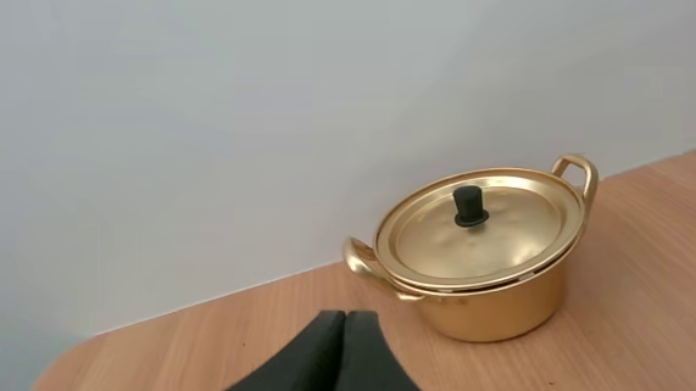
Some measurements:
What's the actual width across the pot at pixel (472, 250) in centimeters?
16.0 cm
